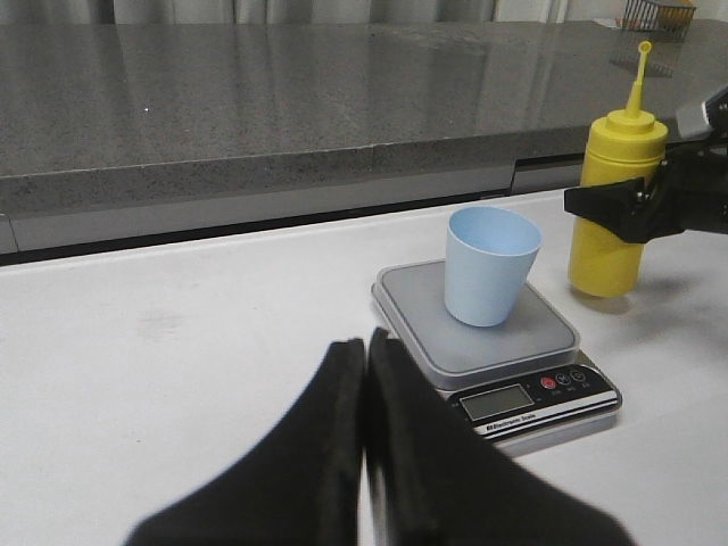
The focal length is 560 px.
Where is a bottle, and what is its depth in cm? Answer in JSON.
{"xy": [626, 147], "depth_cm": 46.1}
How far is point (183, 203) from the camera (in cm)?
59.6
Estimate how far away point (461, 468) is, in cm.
7.0
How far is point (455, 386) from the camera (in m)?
0.433
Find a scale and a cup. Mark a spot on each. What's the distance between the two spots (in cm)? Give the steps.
Scale: at (519, 380), depth ~ 44.6 cm
Cup: at (476, 281), depth ~ 44.1 cm
Gap in the image plane ~ 8.7 cm
Depth gap = 44.6 - 44.1 = 0.5 cm
Distance = sqrt(gap in the image plane**2 + depth gap**2) = sqrt(8.7**2 + 0.5**2) = 8.7 cm
